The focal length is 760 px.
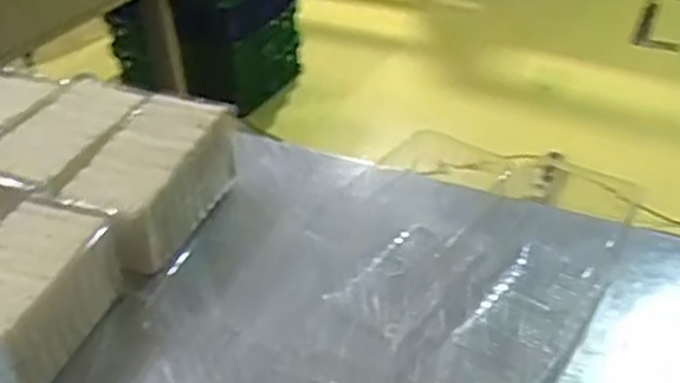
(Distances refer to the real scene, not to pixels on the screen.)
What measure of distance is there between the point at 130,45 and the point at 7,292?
2026mm

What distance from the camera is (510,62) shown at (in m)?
2.45

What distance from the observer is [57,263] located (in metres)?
0.67

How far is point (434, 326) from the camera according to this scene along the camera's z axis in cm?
69.2

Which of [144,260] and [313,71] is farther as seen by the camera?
[313,71]

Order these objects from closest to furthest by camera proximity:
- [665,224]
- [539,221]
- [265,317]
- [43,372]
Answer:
[43,372]
[265,317]
[539,221]
[665,224]

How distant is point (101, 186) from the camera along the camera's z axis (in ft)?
2.52

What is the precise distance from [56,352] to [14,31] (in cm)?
107.2

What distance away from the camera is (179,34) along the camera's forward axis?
2322 mm

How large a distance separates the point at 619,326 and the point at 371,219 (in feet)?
0.95

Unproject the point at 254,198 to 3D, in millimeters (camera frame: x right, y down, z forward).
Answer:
(-97, 7, 872)

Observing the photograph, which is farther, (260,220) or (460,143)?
(460,143)

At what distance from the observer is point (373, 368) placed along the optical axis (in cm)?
68.6

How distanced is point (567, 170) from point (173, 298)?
6.425ft

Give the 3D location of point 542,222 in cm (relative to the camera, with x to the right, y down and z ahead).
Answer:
(21.2, 3.3, 79.5)

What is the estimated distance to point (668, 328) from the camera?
74.7cm

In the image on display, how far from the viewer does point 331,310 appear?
72.0cm

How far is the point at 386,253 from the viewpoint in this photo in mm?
855

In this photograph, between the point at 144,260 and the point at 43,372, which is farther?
the point at 144,260

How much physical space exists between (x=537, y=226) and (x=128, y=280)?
42.6cm

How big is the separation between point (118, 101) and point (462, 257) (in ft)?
1.45

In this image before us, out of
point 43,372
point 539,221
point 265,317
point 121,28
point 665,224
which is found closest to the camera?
point 43,372

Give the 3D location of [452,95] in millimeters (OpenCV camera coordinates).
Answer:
(383, -329, 2597)
